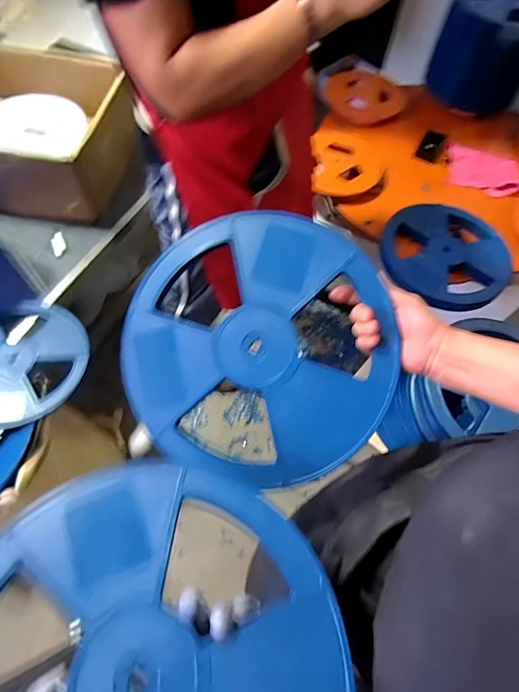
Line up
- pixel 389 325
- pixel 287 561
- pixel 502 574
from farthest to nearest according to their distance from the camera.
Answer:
pixel 389 325 → pixel 287 561 → pixel 502 574

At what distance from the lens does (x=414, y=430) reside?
80.8 centimetres

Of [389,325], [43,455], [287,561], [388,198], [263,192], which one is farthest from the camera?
[388,198]

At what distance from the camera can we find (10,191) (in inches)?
42.35

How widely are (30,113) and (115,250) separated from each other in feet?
1.51

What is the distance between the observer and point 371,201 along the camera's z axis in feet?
3.67

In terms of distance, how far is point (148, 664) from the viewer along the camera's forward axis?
0.30m

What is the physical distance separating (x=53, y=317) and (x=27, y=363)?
0.13 metres

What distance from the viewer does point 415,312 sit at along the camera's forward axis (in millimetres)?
441

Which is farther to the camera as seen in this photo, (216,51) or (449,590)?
(216,51)

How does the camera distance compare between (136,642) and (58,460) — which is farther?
(58,460)

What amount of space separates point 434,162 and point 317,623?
4.158ft

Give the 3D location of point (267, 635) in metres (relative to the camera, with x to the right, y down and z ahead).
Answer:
(0.006, 0.238, 0.323)

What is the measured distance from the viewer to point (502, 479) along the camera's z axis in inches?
10.65

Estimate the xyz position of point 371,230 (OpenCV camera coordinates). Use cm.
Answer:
(31.0, -32.0, 109.2)

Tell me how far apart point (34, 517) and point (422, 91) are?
5.279 feet

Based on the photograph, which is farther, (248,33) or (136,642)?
(248,33)

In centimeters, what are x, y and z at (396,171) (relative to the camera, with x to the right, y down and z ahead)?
(40.1, -50.9, 115.2)

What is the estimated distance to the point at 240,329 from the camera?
461 millimetres

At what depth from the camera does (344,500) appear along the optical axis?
2.133 ft

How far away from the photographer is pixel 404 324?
0.45m

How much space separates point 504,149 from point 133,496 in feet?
4.79

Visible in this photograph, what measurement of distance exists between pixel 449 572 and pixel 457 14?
1432 millimetres
